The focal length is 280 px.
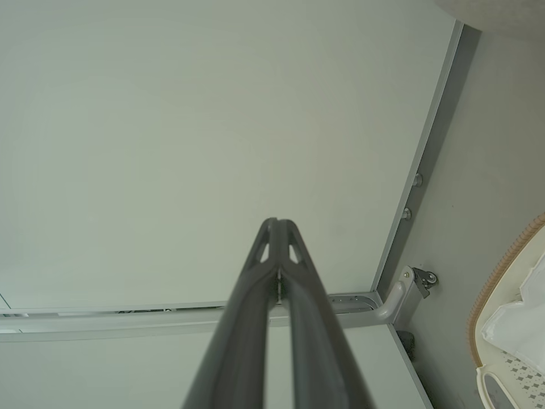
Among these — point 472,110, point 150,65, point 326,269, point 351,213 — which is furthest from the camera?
point 326,269

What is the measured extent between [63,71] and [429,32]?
2.346 feet

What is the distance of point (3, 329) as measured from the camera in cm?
73.5

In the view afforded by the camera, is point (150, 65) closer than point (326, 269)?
Yes

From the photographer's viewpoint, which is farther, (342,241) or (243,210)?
(342,241)

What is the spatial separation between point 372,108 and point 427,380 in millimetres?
758

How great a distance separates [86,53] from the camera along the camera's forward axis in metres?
0.502

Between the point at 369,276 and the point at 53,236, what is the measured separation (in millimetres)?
920

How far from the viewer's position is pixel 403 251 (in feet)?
2.909

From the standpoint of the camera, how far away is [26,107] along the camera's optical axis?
1.745 ft

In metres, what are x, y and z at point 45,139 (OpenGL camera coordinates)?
(-0.480, 0.137, -0.568)

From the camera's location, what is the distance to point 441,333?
716 mm

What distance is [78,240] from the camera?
0.710 m

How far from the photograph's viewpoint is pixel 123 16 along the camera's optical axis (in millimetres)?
483

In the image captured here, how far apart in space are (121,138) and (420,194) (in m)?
0.781

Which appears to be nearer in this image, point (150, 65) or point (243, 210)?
point (150, 65)

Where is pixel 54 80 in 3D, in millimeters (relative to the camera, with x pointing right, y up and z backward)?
(-419, 239, -515)

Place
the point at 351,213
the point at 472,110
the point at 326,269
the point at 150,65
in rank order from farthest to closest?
the point at 326,269 → the point at 351,213 → the point at 472,110 → the point at 150,65

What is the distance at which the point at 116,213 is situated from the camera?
0.683m

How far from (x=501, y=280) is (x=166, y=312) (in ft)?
2.792

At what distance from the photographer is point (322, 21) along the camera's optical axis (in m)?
0.518

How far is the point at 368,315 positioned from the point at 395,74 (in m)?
0.644

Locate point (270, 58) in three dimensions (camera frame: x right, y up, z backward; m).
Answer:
(-0.003, 0.288, -0.546)
